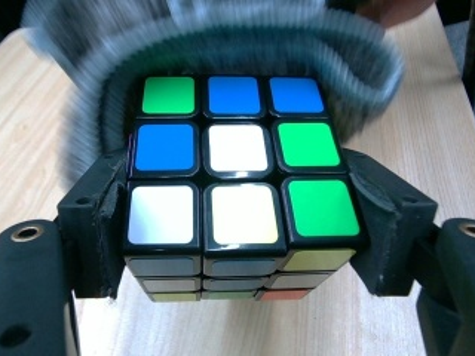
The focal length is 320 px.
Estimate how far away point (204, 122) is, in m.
0.098
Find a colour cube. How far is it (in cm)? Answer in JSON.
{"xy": [245, 226], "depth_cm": 8.0}
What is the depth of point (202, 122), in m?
0.098
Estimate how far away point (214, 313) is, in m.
0.192
